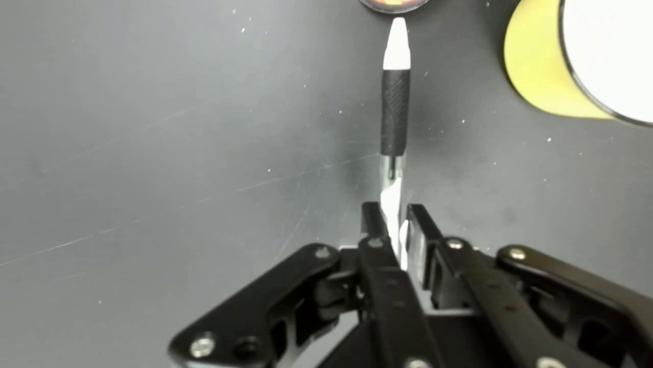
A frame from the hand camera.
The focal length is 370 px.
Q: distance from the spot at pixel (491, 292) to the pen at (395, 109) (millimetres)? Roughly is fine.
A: 91
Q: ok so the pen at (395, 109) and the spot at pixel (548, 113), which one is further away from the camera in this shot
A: spot at pixel (548, 113)
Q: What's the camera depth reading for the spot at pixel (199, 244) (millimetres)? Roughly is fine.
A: 287
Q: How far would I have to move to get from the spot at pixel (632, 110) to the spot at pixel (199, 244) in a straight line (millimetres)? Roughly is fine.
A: 272
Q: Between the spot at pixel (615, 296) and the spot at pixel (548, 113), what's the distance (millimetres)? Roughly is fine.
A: 175
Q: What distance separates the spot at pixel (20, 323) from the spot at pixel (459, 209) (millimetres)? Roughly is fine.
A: 374
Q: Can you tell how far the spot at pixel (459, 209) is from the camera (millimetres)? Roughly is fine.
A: 260
